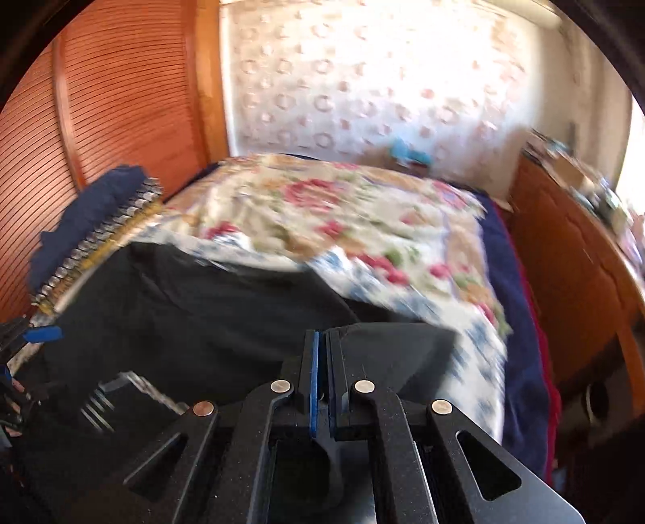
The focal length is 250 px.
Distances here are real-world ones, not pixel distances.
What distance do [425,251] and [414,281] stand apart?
0.149 meters

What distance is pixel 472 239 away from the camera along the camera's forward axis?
794 millimetres

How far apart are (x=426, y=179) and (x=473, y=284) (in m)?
0.722

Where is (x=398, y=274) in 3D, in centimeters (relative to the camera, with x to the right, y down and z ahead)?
(20.0, -0.6, 63.8)

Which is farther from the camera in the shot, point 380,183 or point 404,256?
point 380,183

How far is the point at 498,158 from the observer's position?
133.9 cm

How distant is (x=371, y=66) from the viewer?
1.229 meters

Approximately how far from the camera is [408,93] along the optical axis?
1.297 meters

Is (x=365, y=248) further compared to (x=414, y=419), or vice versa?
(x=365, y=248)

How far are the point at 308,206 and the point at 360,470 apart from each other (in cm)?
87.2

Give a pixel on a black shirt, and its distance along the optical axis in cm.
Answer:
(194,306), 25.9 cm

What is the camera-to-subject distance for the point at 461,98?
3.834 ft

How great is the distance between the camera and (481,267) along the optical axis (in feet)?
2.257

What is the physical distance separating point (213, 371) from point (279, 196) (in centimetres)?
86.0

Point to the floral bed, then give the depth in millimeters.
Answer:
(363, 218), 846 millimeters

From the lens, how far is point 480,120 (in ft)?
3.973

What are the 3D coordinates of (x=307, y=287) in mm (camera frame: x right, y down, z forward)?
(-15, 11, 274)

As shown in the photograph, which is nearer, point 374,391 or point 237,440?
point 237,440

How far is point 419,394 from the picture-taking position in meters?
0.158
